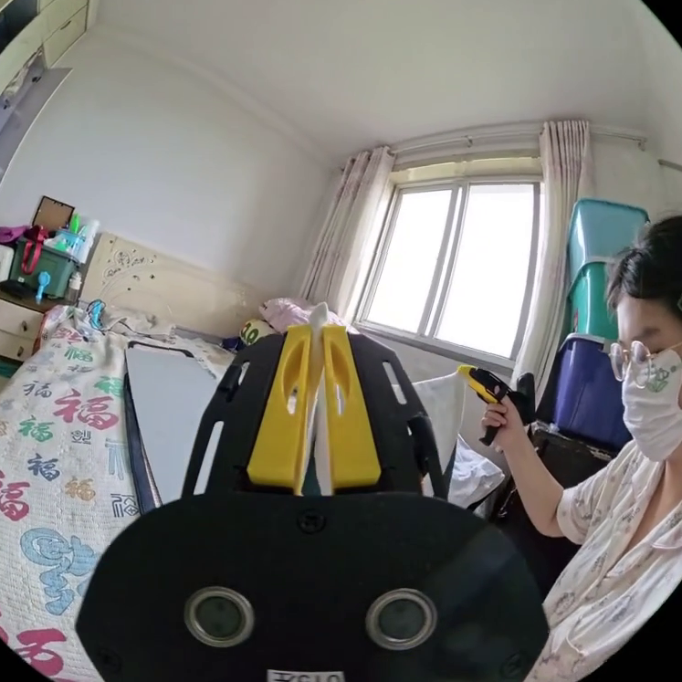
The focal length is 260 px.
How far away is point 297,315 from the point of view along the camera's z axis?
2434 mm

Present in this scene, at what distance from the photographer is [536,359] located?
4.963ft

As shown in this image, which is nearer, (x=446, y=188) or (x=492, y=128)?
(x=492, y=128)

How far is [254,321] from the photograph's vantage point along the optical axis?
2.80 m

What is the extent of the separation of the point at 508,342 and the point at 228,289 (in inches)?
124.24

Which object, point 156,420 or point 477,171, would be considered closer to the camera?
point 156,420

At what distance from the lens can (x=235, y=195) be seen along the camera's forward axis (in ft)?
8.92

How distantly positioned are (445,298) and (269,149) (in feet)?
9.86

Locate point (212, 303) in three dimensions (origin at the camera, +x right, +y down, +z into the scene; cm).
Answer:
(-155.4, -43.8, 283.0)

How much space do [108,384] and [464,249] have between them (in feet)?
10.51

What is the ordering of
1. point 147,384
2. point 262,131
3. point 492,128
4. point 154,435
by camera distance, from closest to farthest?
point 154,435 < point 147,384 < point 492,128 < point 262,131

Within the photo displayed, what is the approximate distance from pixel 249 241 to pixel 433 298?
7.732ft

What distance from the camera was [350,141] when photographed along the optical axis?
2.99 m

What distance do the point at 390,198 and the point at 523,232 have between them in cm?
179.1

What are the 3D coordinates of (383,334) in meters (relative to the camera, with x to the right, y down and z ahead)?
(0.436, -0.061, 2.589)

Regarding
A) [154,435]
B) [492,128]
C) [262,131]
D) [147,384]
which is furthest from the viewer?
[262,131]

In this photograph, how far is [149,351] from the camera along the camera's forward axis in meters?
1.60

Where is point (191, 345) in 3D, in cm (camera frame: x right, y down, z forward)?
(-148.4, 6.6, 228.2)

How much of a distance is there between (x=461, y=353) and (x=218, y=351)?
2390mm

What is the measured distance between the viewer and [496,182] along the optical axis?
7.547 ft

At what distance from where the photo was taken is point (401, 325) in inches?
114.25

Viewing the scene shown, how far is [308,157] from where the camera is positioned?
10.701 feet

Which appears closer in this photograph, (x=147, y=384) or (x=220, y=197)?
(x=147, y=384)
